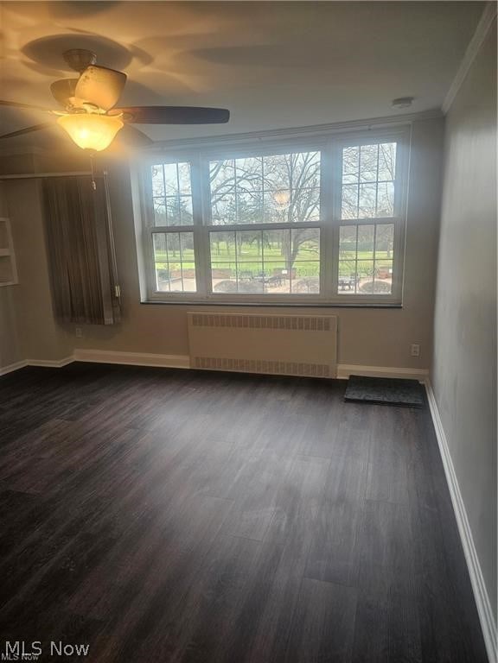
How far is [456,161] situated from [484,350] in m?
1.62

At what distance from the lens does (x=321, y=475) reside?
2447 millimetres

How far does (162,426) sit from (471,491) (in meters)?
2.14

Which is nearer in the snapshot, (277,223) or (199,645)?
(199,645)

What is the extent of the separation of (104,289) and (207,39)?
2.92m

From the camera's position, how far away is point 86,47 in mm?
2062

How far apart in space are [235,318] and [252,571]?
8.94ft

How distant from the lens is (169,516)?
6.93 feet

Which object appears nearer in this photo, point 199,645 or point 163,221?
point 199,645

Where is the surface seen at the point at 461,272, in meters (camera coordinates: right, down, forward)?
(1.22, -0.34, 2.32)

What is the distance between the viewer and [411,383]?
12.4ft

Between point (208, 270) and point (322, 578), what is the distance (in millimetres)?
3267

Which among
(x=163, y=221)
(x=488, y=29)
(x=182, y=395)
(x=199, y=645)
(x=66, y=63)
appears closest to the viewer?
(x=199, y=645)

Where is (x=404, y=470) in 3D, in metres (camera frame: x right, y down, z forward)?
(0.95, 0.85, 2.47)

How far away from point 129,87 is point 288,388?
8.92 ft

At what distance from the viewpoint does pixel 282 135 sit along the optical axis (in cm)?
376

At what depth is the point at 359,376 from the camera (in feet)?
13.1

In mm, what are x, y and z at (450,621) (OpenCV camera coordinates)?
(750, 1081, 1501)

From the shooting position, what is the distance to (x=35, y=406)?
359 centimetres

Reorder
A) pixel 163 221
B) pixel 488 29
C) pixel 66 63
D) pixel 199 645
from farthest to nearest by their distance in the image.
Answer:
pixel 163 221 → pixel 66 63 → pixel 488 29 → pixel 199 645

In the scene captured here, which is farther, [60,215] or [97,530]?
[60,215]

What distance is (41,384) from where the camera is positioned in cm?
412

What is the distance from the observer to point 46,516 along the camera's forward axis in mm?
2143
